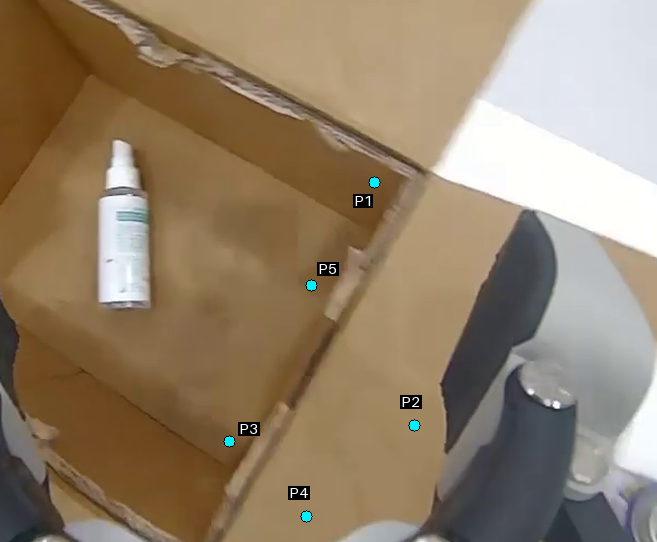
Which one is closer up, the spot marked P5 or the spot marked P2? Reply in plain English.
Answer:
Should be the spot marked P2.
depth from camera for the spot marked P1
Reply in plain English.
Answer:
About 32.1 cm.
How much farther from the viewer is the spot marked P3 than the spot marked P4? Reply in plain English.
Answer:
14.9 cm.
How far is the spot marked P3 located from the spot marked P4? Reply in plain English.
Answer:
It comes to 16.3 cm.
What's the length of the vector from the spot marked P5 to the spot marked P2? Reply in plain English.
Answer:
It's about 18.2 cm.
